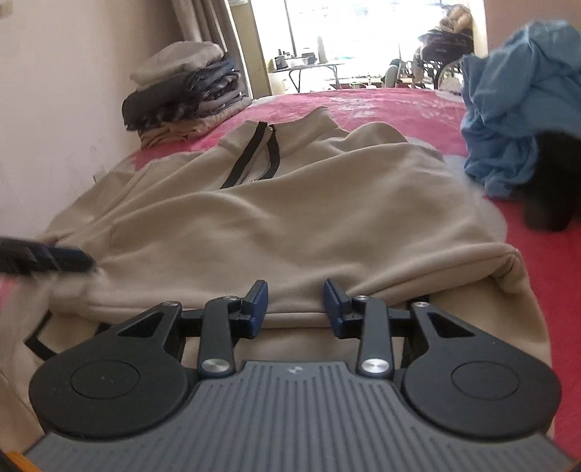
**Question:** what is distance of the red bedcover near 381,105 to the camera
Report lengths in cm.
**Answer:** It's about 48 cm away.

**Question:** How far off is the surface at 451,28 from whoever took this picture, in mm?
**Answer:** Depth: 1197 mm.

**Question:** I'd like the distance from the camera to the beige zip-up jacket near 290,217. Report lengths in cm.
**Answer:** Around 22 cm.

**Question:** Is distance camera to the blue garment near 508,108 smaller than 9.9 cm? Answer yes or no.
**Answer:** no

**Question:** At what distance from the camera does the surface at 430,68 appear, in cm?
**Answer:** Estimated at 154 cm.

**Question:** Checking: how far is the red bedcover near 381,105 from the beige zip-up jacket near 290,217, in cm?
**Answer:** ~39 cm

